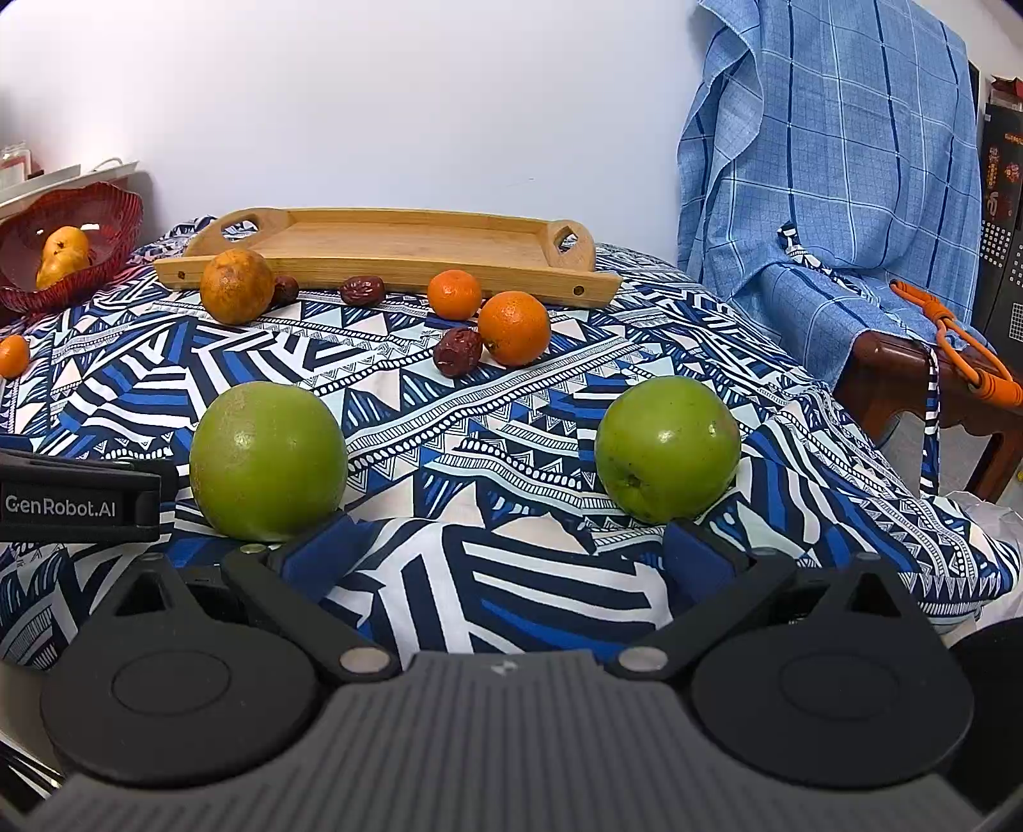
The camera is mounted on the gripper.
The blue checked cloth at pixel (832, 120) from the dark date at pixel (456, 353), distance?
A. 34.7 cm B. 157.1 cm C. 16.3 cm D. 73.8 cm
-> D
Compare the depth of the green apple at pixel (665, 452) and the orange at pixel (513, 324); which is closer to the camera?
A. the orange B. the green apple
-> B
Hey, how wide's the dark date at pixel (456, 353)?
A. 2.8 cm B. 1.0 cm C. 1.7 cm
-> A
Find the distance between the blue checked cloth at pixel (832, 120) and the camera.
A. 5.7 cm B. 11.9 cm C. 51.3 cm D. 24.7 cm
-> C
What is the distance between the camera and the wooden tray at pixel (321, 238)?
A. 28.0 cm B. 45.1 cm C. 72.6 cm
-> B
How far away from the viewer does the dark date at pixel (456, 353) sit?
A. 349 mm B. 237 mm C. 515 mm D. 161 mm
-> B
